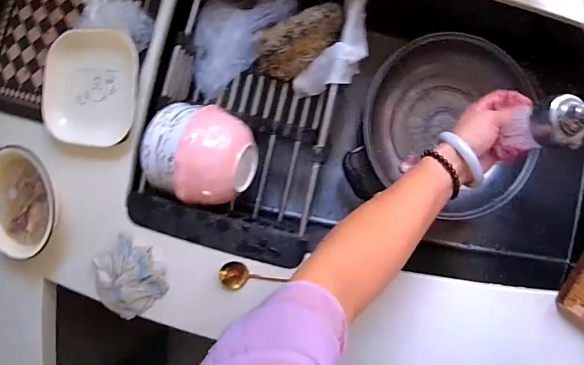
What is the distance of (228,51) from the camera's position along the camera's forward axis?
1.782ft

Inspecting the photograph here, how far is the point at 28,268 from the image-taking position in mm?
531

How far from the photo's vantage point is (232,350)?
0.899ft

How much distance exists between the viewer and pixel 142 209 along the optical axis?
0.51 metres

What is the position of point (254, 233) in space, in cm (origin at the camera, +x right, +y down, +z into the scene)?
(-4.3, 5.8, 49.2)

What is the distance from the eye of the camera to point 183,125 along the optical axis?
48.2 cm

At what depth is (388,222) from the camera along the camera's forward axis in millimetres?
374

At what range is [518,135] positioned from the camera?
0.45m

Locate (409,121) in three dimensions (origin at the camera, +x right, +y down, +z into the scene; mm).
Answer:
(190, -98, 676)

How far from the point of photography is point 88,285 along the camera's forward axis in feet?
1.70

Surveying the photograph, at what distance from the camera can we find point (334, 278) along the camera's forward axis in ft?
1.09

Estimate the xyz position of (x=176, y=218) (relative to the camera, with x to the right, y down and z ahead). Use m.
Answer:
(-0.139, 0.044, 0.506)
